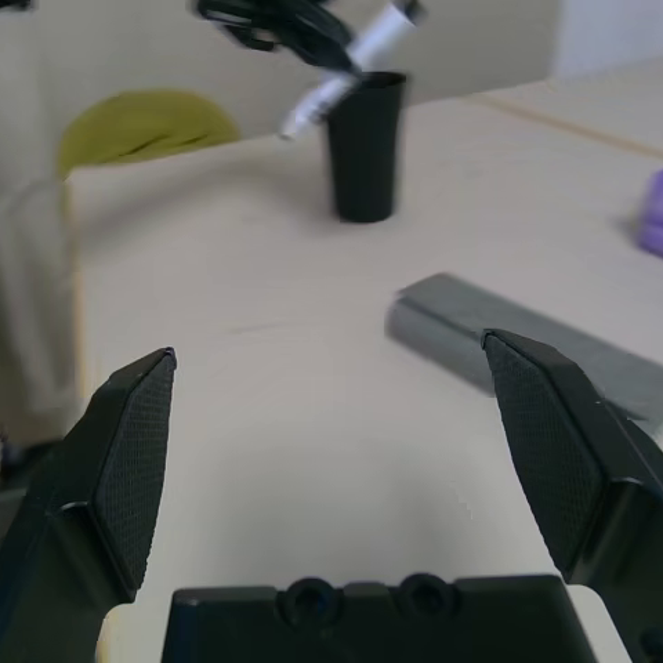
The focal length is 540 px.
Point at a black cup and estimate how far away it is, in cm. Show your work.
Location: (361, 125)
Edge pixels: (329, 142), (395, 149)
Size in pixels = √((395 − 329)² + (149 − 142)²) = 66 px
Real size ≈ 5.7 cm
Depth = focal length × real size / size in pixels = 540 × 5.7 / 66 = 46.6 cm
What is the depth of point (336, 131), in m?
0.460
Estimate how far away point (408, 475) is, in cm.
26.6
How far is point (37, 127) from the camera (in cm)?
103.8
